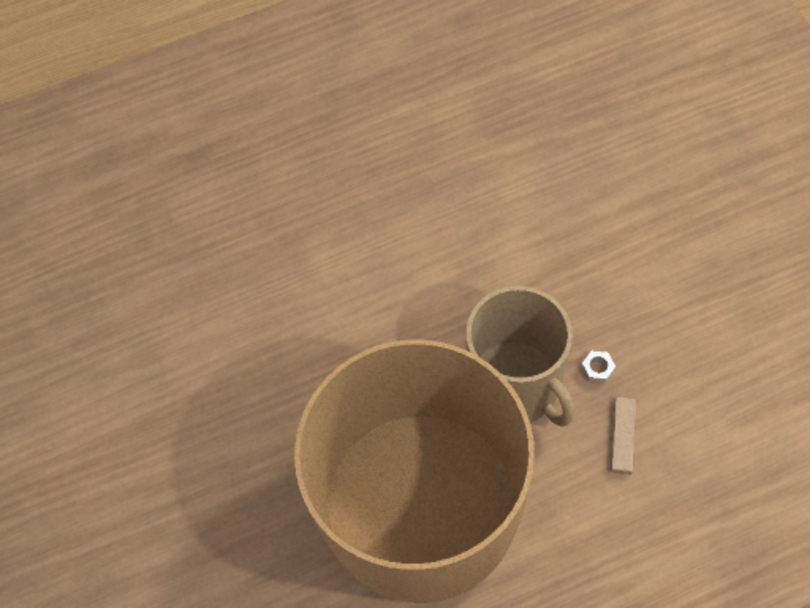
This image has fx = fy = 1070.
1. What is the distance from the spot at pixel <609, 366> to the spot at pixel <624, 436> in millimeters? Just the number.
66
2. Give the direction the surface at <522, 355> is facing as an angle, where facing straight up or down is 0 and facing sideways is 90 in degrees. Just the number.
0
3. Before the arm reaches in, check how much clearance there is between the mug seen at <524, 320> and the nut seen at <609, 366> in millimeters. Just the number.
21
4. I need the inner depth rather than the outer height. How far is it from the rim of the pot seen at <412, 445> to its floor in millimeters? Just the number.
148
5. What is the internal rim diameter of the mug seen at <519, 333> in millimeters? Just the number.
80
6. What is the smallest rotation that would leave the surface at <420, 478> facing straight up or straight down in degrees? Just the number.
0
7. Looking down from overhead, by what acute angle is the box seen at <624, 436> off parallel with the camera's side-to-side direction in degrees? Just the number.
82
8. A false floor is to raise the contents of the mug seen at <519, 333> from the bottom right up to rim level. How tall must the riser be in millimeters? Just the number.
104
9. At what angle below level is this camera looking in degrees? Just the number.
64
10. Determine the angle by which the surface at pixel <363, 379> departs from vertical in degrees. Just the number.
1
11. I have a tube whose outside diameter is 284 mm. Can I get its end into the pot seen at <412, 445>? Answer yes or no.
no
